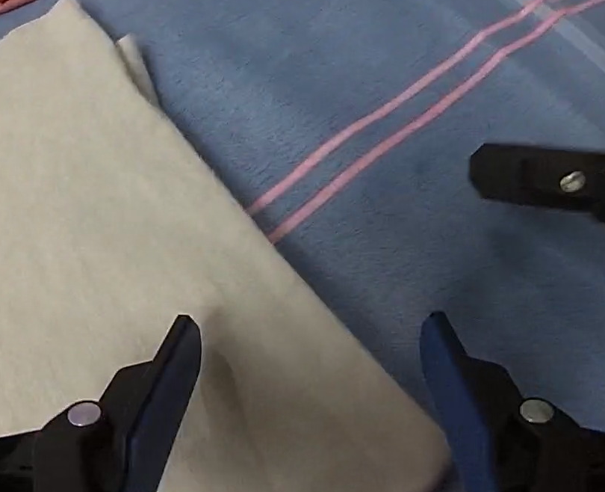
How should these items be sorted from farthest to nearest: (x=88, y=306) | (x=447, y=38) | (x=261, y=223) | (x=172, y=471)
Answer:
(x=447, y=38)
(x=261, y=223)
(x=88, y=306)
(x=172, y=471)

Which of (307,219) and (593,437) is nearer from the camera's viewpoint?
(593,437)

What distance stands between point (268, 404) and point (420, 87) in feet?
0.47

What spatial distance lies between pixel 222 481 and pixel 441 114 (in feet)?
0.52

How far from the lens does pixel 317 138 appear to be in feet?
0.58

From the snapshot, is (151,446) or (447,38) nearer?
(151,446)

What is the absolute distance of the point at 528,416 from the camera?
0.07 m

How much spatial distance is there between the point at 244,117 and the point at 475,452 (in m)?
0.15

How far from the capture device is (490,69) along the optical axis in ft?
0.63

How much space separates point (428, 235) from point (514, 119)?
7.4 centimetres

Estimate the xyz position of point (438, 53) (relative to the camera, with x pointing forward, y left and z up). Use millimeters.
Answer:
(196, -63, 89)

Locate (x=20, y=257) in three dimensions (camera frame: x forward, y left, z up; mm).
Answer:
(144, 101, -6)

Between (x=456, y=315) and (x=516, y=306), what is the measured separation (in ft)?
0.08

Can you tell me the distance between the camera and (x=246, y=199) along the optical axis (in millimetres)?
168

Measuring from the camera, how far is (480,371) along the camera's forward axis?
0.09 meters

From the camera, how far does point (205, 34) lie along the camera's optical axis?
20.7 centimetres

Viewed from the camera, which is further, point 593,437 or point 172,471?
point 172,471

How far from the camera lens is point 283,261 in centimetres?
14.5

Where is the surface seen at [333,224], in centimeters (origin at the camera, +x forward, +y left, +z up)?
(16.3, -1.1, 0.7)

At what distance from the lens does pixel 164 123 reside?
0.540 ft

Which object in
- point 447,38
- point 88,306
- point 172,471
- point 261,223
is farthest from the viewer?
point 447,38

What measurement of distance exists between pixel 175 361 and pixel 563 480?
0.08 m

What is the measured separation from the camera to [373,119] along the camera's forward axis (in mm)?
181
